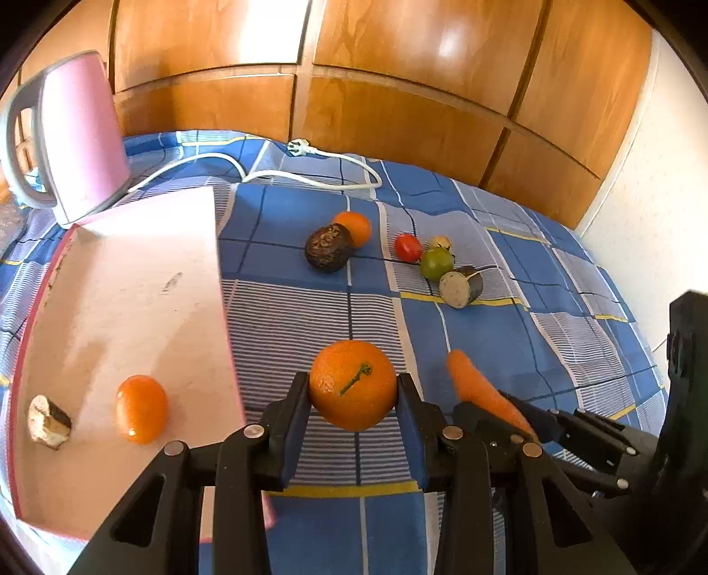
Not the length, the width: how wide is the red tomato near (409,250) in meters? About 0.03 m
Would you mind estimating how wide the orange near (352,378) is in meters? About 0.04 m
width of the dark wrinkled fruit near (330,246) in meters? About 0.04 m
